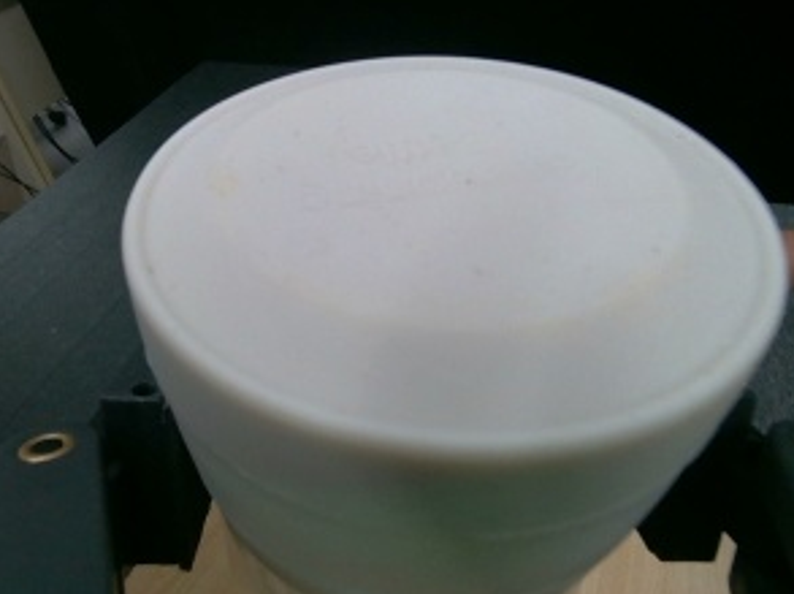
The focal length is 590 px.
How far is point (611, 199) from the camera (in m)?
0.07
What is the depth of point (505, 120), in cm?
7.5
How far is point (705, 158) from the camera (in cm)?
6.9
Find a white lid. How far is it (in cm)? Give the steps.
Position in the image: (453, 253)
Edge pixels: (126, 252), (781, 252)
Size in pixels = 781 - 126 = 655 px
Physical size: about 6.7 cm
Depth = focal length * physical size / size in pixels = 590 * 6.7 / 655 = 6.0 cm
